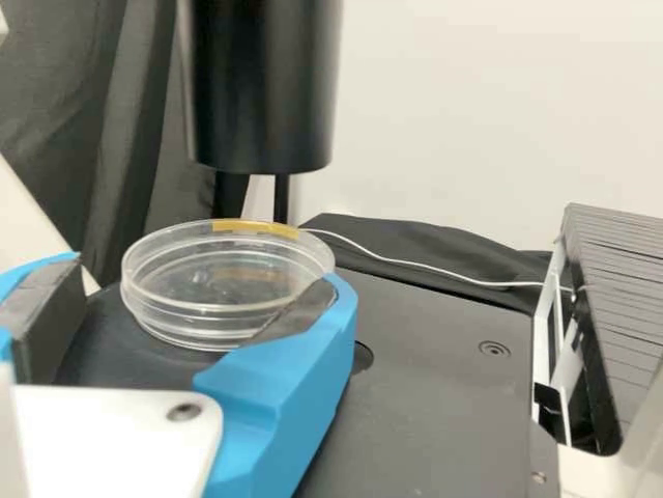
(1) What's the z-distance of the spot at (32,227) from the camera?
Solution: 8.2 in
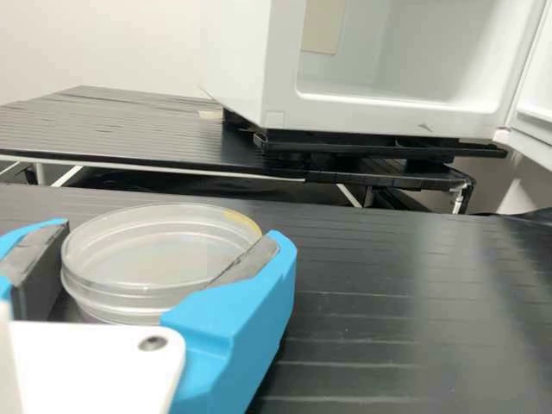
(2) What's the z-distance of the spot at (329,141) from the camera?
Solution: 15.1 in
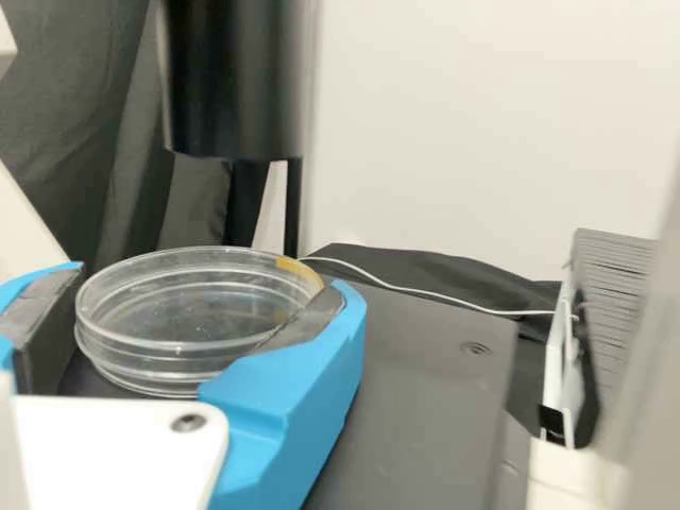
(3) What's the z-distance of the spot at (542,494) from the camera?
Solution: 5.4 in
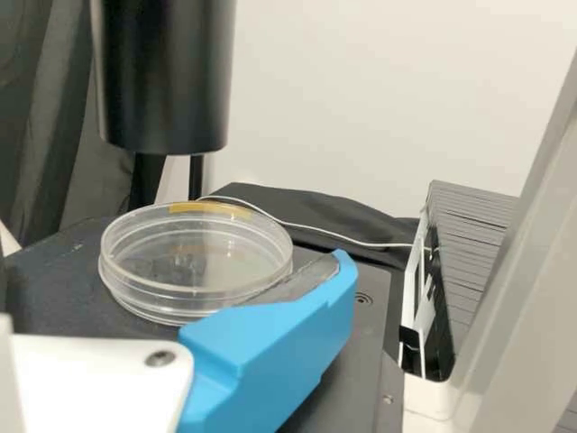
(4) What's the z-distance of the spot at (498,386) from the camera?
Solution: 5.2 in
